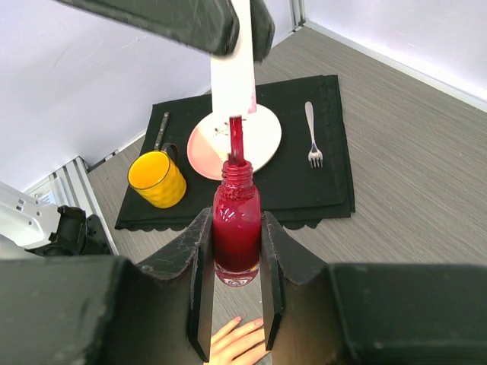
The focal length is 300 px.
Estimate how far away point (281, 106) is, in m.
0.67
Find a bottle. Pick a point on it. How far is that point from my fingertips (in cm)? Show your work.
Where the fingertips would meet: at (238, 218), depth ~ 14.9 cm
Bottle: at (237, 197), depth ~ 11.6 cm
Ahead = object depth - fingertip depth = 11.6 - 14.9 = -3.3 cm
Right of the fingertips ~ 0.0 cm
Down from the fingertips ~ -1.2 cm
Distance = sqrt(ahead**2 + right**2 + down**2) = sqrt((-3.3)**2 + 0.0**2 + (-1.2)**2) = 3.5 cm
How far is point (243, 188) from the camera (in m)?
0.12
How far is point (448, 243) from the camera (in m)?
0.44
